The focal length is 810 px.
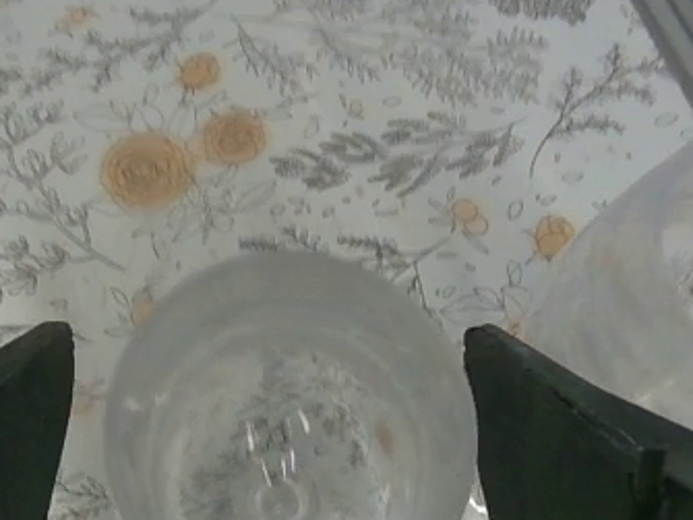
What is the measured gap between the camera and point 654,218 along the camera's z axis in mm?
151

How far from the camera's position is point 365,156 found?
1.164ft

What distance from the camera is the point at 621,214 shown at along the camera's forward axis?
0.160 meters

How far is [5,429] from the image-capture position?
0.365 feet

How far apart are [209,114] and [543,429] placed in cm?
27.5

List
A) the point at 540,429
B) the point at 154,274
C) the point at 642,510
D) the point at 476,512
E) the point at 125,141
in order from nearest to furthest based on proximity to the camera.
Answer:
the point at 642,510 → the point at 540,429 → the point at 476,512 → the point at 154,274 → the point at 125,141

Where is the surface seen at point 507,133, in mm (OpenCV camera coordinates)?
(71, -56, 366)

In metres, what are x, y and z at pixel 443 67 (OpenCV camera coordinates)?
(0.044, -0.089, 0.378)

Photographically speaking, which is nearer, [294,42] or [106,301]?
[106,301]

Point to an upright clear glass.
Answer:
(284,454)

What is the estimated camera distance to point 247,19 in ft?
1.248

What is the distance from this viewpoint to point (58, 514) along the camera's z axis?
284 mm

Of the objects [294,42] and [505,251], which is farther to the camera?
[294,42]

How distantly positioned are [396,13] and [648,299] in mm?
272

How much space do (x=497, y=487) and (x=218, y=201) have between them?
0.230 metres

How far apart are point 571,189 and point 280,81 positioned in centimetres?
13.7

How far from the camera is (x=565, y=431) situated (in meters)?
0.103

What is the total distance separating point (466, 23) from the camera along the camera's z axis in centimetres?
38.9
